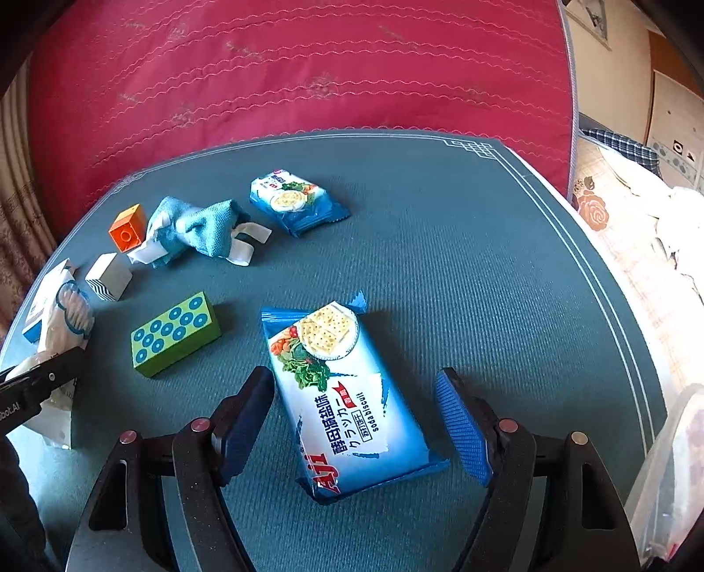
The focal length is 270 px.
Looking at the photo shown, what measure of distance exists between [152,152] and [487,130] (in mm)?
759

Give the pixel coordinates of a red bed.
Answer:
[286,66]

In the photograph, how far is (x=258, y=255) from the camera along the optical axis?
0.187 metres

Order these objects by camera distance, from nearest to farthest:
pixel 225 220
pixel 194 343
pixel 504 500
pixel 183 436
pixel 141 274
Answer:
pixel 504 500 → pixel 183 436 → pixel 194 343 → pixel 225 220 → pixel 141 274

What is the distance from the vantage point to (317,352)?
11.3cm

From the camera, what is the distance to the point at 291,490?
93 mm

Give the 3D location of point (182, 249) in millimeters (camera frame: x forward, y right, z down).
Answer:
(187, -138, -40)

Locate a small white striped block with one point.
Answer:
(108, 276)

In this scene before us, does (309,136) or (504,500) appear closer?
(504,500)

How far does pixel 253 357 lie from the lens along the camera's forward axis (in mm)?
136

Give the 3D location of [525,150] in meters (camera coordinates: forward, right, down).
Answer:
(0.451, 0.389, -0.335)

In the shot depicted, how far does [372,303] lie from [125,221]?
0.837 feet

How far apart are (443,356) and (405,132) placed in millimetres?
375

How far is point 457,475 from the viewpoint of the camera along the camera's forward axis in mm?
94

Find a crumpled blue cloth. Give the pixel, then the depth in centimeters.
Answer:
(198, 229), 16.8 centimeters

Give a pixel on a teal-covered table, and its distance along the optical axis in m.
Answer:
[440, 229], 0.198 m

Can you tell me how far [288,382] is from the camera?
0.345 ft

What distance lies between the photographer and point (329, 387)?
0.103 meters

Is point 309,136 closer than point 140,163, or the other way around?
point 309,136

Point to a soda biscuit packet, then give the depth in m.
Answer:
[348,396], 0.100 m

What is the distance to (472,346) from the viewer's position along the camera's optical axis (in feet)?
0.441

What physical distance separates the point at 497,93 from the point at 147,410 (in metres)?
0.714
